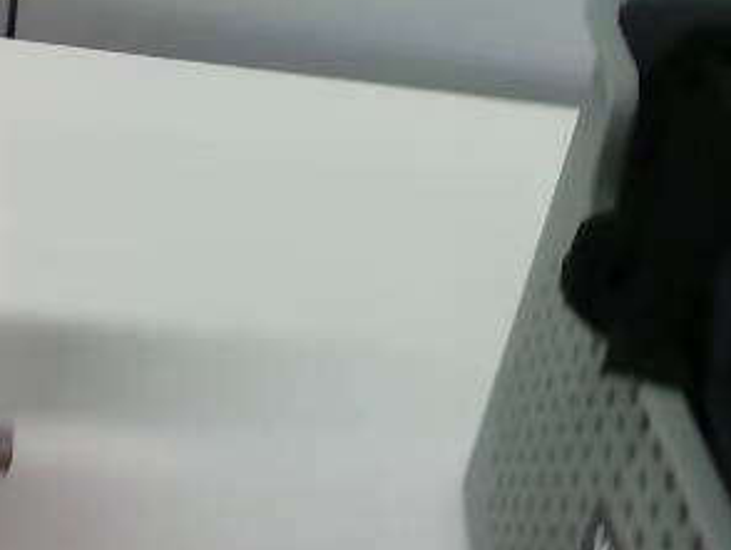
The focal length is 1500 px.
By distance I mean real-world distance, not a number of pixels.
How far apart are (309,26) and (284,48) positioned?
0.058ft

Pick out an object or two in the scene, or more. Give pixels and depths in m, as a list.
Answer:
- box [625,513]: 0.384 m

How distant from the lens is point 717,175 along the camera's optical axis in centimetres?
37.4

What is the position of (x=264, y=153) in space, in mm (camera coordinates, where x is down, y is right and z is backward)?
(-56, -46, -691)

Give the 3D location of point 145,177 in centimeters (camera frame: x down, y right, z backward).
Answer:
(-4.2, -9.4, -64.6)

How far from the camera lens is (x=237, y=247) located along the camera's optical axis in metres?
0.626

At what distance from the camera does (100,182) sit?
0.634m

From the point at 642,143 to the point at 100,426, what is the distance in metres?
0.224

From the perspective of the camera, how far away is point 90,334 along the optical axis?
1.824ft

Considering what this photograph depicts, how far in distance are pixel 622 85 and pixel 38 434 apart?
9.09 inches

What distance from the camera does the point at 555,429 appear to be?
0.440 m

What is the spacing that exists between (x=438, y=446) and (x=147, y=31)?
0.301 m

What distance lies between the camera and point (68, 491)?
494 millimetres

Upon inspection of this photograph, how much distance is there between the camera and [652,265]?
371 millimetres

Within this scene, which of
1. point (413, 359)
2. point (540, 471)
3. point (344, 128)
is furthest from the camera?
point (344, 128)

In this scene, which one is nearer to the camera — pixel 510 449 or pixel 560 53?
pixel 510 449

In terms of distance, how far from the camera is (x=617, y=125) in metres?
0.407

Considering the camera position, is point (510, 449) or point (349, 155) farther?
point (349, 155)
